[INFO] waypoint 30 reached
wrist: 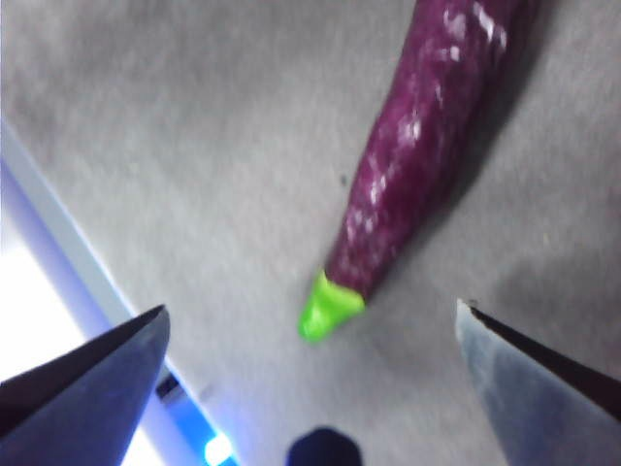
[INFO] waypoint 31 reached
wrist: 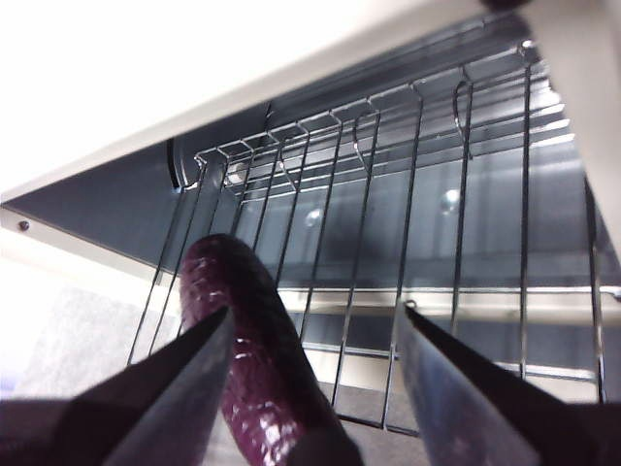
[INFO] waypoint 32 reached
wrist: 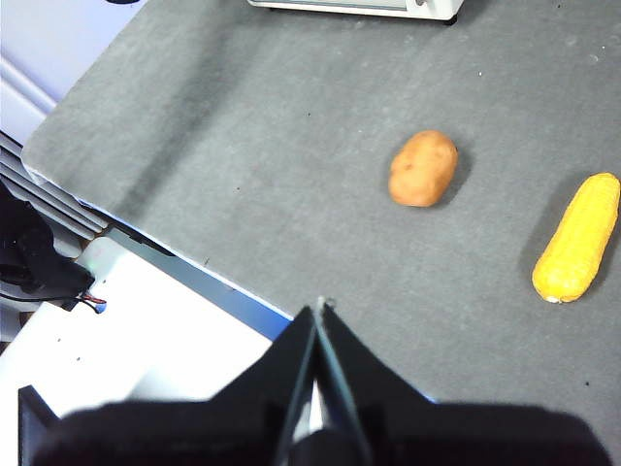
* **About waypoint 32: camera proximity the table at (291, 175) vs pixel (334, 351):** Pixel (334, 351)
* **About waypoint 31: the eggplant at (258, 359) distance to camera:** 15.7 cm
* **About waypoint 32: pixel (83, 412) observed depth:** 5.6 cm
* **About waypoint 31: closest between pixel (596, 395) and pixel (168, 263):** Pixel (596, 395)
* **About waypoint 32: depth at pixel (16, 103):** 136.0 cm
